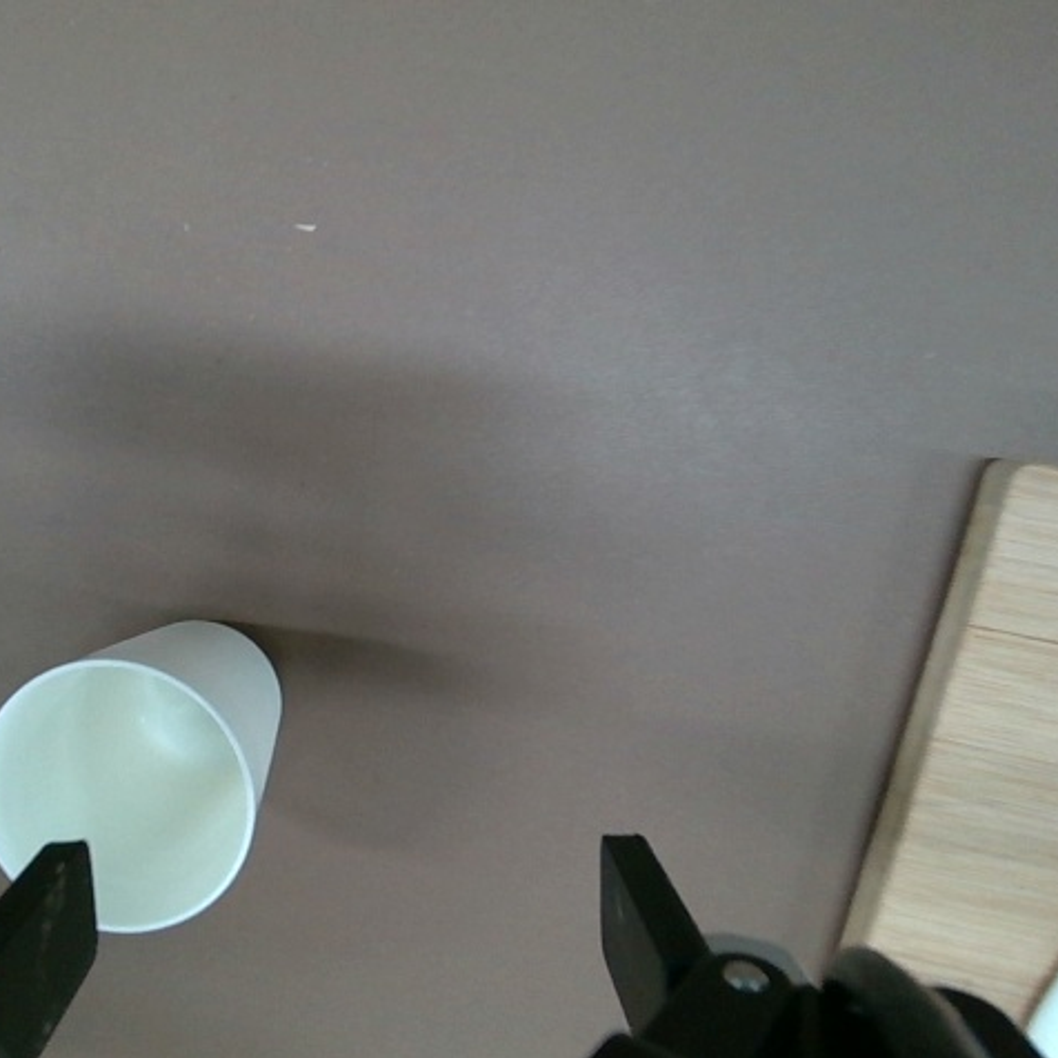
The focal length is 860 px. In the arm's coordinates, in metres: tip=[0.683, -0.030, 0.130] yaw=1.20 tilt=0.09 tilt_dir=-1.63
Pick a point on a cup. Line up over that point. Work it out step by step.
Cup: at (134, 750)
Where the gripper would land: (402, 655)
Offset right in the image ≈ -0.090 m
Offset up in the image ≈ -0.028 m
Image right, in the arm's axes = (cos(yaw), sin(yaw)) = (cos(1.20), sin(1.20)) = (0.362, 0.932)
Image up, in the arm's axes = (-sin(yaw), cos(yaw)) = (-0.932, 0.362)
Move = offset right × image right + offset up × image up = -0.090 × (0.362, 0.932) + (-0.028) × (-0.932, 0.362) = (-0.006, -0.094) m
Goal = tip + move = (0.683, -0.030) + (-0.006, -0.094) = (0.677, -0.124) m
Length of the move = √((-0.006)² + (-0.094)²) = 0.094 m
Lined up before moving (within 0.02 m)? 0.094 ≥ 0.02, so no
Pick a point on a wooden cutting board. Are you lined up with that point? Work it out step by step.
Wooden cutting board: at (983, 883)
Where the gripper would land: (402, 655)
Offset right in the image ≈ 0.191 m
Offset up in the image ≈ -0.073 m
Image right, in the arm's axes = (cos(yaw), sin(yaw)) = (cos(1.20), sin(1.20)) = (0.362, 0.932)
Image up, in the arm's axes = (-sin(yaw), cos(yaw)) = (-0.932, 0.362)
Move = offset right × image right + offset up × image up = 0.191 × (0.362, 0.932) + (-0.073) × (-0.932, 0.362) = (0.137, 0.152) m
Goal = tip + move = (0.683, -0.030) + (0.137, 0.152) = (0.820, 0.122) m
Length of the move = √(0.137² + 0.152²) = 0.205 m
Lined up (within 0.02 m)? 0.205 ≥ 0.02, so no
